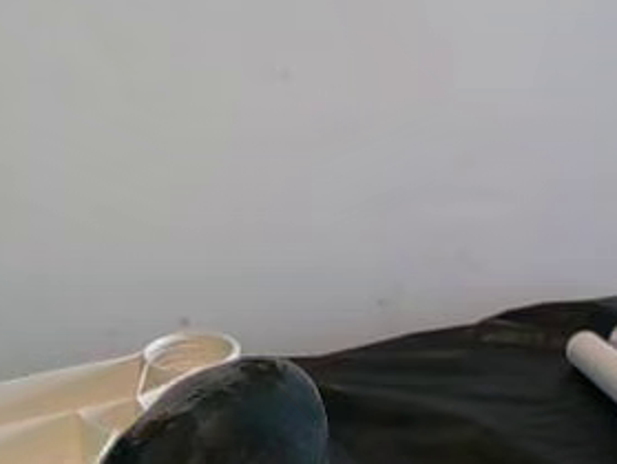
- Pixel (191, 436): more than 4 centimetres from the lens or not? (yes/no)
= yes
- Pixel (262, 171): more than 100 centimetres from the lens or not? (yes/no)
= no
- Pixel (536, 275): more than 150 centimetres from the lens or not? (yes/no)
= no
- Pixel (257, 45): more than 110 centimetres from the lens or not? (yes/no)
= no
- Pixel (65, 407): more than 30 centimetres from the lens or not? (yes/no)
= yes
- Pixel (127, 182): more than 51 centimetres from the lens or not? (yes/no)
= yes
